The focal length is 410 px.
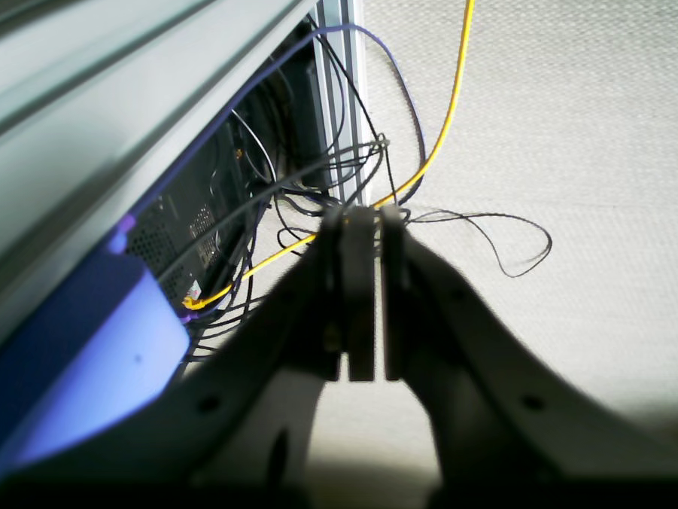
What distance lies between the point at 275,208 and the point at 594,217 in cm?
55.3

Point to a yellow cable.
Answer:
[453,101]

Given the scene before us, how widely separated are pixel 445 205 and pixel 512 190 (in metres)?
0.116

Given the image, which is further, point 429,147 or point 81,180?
point 429,147

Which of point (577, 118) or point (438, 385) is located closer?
point (438, 385)

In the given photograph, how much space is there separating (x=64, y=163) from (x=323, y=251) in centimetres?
9.3

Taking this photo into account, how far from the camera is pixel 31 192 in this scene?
0.417 feet

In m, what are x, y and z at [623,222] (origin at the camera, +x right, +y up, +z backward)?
(0.491, 0.055, -0.670)

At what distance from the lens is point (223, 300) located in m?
0.653

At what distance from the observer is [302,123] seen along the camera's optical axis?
0.630 m

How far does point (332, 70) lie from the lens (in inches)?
22.44

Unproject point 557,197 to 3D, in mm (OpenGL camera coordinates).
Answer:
(371, 96, -668)

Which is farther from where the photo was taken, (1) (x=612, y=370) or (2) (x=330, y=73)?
(1) (x=612, y=370)

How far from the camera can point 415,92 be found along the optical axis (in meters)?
0.601

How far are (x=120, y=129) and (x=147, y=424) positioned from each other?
0.132 meters

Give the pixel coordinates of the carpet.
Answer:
(643, 135)

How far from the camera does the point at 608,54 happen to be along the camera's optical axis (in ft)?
1.692

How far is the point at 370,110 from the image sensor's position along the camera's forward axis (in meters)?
0.631

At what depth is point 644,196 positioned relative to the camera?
0.634 m
